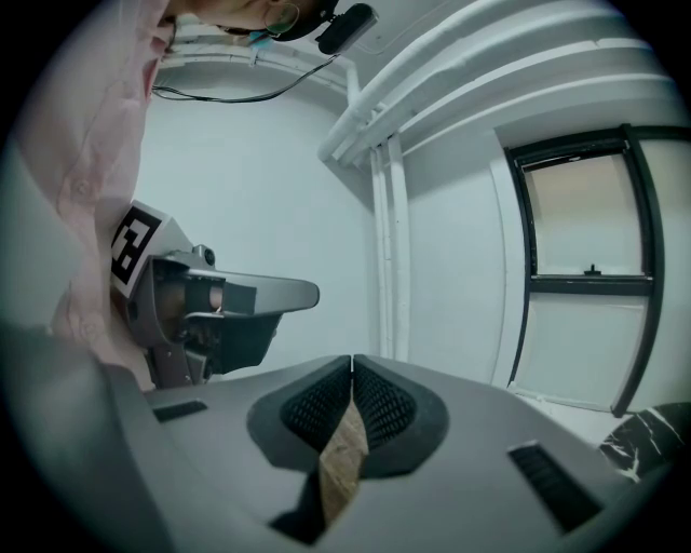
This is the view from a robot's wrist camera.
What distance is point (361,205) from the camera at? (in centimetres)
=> about 142.7 centimetres
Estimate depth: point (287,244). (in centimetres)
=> about 108.5 centimetres
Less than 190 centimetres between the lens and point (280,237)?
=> yes
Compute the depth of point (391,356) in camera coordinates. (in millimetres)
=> about 1115 millimetres
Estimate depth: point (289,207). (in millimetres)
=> about 1087 millimetres
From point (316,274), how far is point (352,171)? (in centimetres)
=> about 102.2 centimetres
